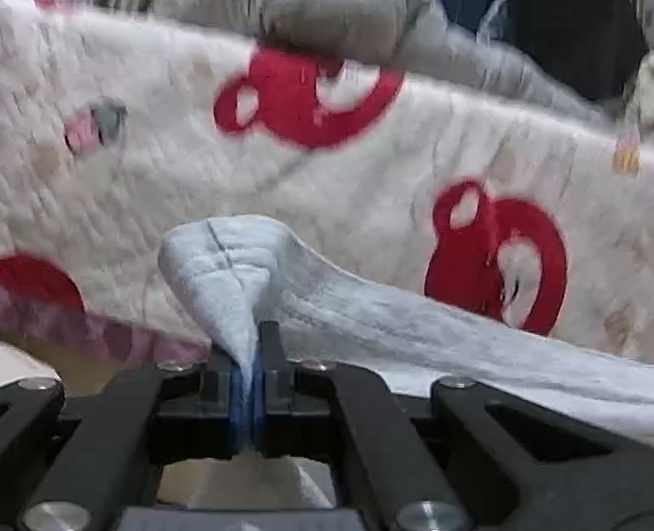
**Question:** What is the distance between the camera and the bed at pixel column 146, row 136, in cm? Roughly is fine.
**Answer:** 70 cm

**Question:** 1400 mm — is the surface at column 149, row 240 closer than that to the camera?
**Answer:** yes

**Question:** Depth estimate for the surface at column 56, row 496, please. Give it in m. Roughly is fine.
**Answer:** 0.07 m

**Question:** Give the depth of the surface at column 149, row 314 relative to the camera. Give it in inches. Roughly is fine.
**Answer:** 27 in

